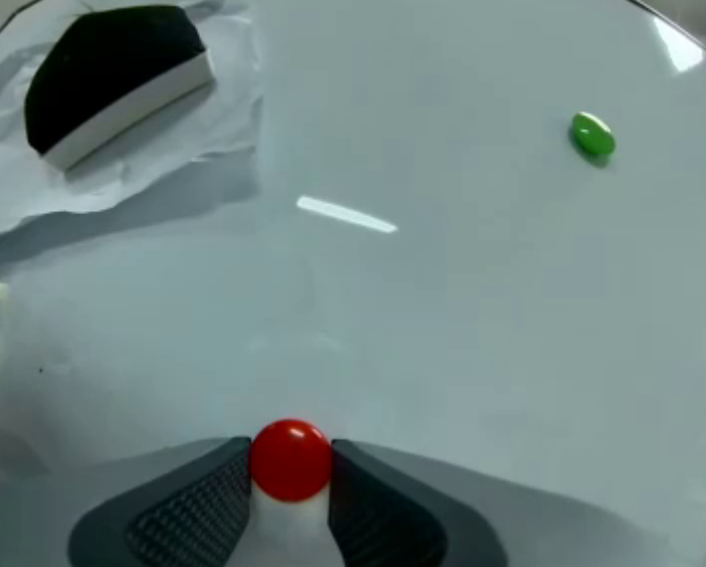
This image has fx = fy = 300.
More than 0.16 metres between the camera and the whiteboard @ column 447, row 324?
No.
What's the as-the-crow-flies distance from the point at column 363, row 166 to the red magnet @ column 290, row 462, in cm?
Roughly 12.7 centimetres.
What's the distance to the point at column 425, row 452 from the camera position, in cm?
Somewhere near 10.5 centimetres.
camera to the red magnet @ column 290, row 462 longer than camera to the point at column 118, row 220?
No.
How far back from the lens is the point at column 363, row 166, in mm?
135 millimetres, roughly.
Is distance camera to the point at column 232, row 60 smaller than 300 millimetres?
Yes.
